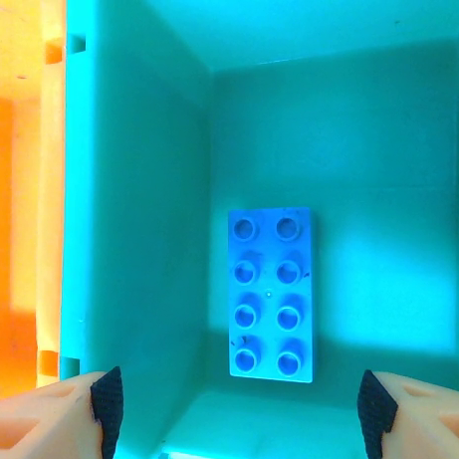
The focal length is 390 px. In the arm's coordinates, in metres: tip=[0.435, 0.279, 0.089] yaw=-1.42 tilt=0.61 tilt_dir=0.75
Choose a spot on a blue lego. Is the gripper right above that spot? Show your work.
Blue lego: at (271, 347)
Spot straight below the gripper: (289, 348)
Gap right in the picture ≈ -0.007 m
Gap up in the picture ≈ 0.000 m
Picture right, in the arm's axes = (cos(yaw), sin(yaw)) = (cos(-1.42), sin(-1.42)) = (0.150, -0.989)
Picture up, in the arm's axes = (-sin(yaw), cos(yaw)) = (0.989, 0.150)
Move = gap right × picture right + gap up × picture up = -0.007 × (0.150, -0.989) + 0.000 × (0.989, 0.150) = (-0.001, 0.007) m
Target = tip + move = (0.435, 0.279) + (-0.001, 0.007) = (0.434, 0.286) m
Distance to move = √((-0.001)² + 0.007²) = 0.007 m
Lined up (within 0.02 m)? 0.007 < 0.02, so yes
